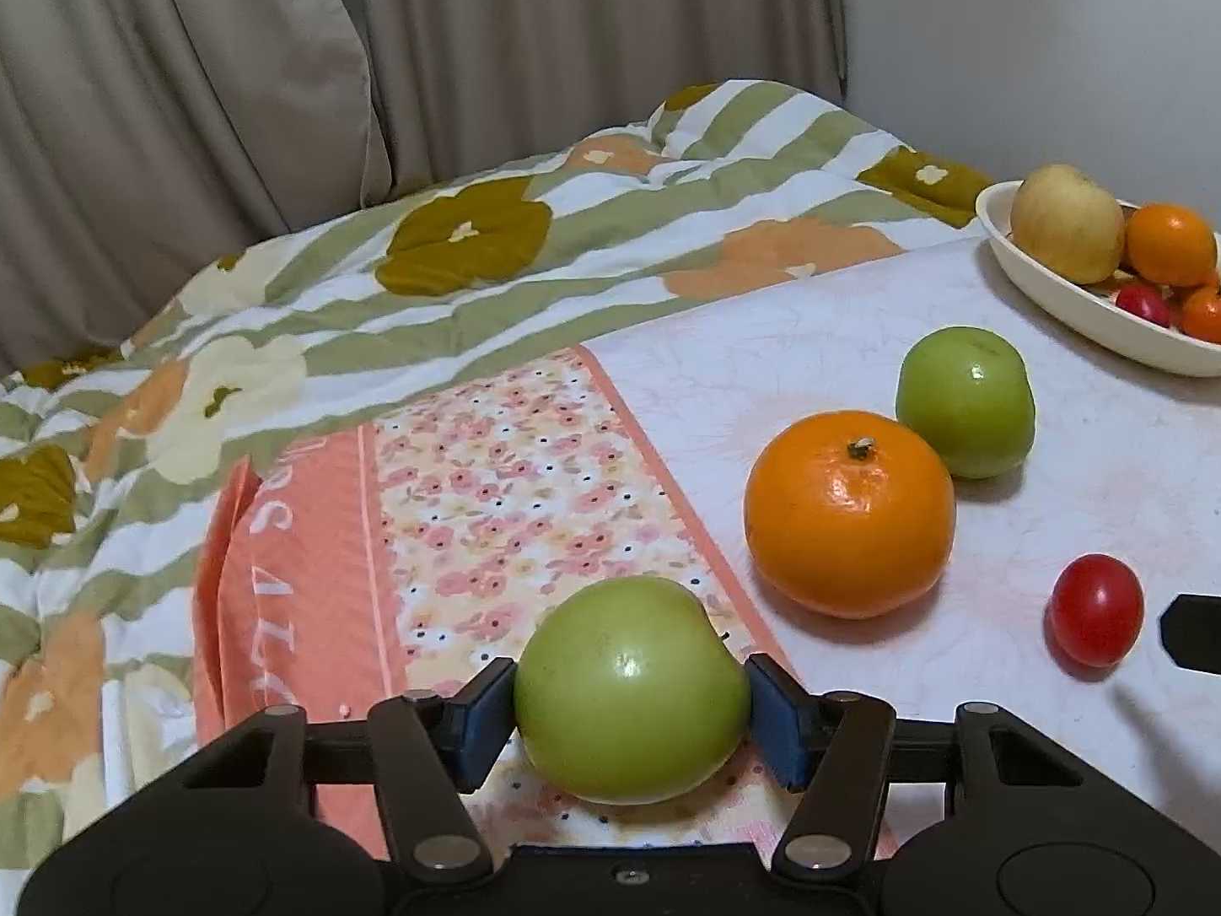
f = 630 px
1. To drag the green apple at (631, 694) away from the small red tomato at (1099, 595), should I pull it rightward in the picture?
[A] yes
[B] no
[B] no
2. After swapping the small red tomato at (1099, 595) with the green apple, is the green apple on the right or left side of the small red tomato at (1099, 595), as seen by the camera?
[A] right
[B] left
[A] right
